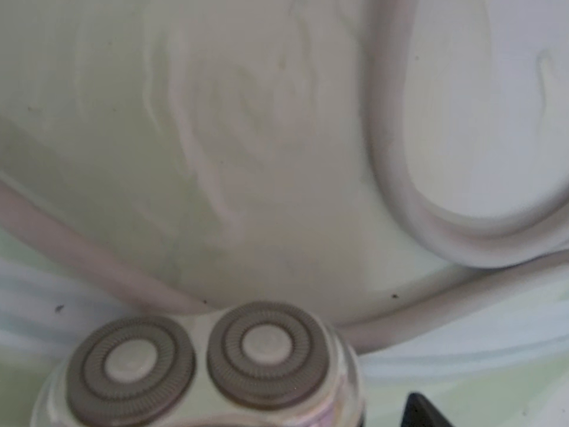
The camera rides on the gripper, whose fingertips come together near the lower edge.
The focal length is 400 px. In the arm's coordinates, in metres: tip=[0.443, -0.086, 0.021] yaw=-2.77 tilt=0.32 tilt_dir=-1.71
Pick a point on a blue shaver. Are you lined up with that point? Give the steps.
Blue shaver: at (199, 381)
Going straight down, the gripper lands at: (252, 420)
Offset right in the image ≈ -0.012 m
Offset up in the image ≈ 0.026 m
Image right, in the arm's axes = (cos(yaw), sin(yaw)) = (cos(-2.77), sin(-2.77)) = (-0.932, -0.363)
Image up, in the arm's axes = (-sin(yaw), cos(yaw)) = (0.363, -0.932)
Move = offset right × image right + offset up × image up = -0.012 × (-0.932, -0.363) + 0.026 × (0.363, -0.932) = (0.021, -0.020) m
Target = tip + move = (0.443, -0.086) + (0.021, -0.020) = (0.464, -0.106) m
Length of the move = √(0.021² + (-0.020)²) = 0.029 m
Lined up (within 0.02 m)? 0.029 ≥ 0.02, so no
